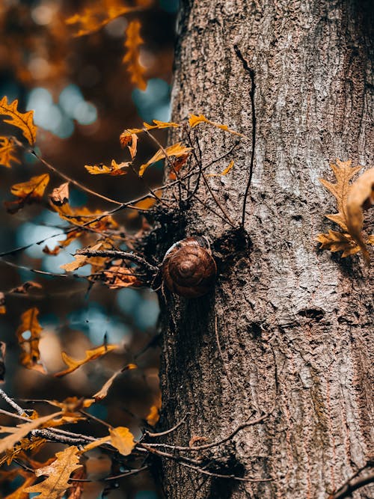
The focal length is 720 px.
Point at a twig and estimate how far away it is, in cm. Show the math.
Position in the image: (253, 127)
Edges: (236, 45), (242, 226)
Apparent size = √((242 − 236)² + (226 − 45)²) = 181 px
Physical size ≈ 10.8 cm
Depth = focal length × physical size / apparent size = 720 × 10.8 / 181 = 43.0 cm
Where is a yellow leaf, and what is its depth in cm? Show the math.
Position in the image: (340, 188)
Edges: (342, 161), (342, 228)
Apparent size = 228 − 161 = 67 px
Physical size ≈ 4.5 cm
Depth = focal length × physical size / apparent size = 720 × 4.5 / 67 = 48.4 cm
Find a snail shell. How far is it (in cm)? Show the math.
Position in the image: (189, 267)
Edges: (185, 296), (195, 236)
Apparent size = √((195 − 185)² + (296 − 236)²) = 61 px
Physical size ≈ 4.2 cm
Depth = focal length × physical size / apparent size = 720 × 4.2 / 61 = 49.6 cm
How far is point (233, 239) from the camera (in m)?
0.505
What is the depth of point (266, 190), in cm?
51.2
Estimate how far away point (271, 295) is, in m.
0.486
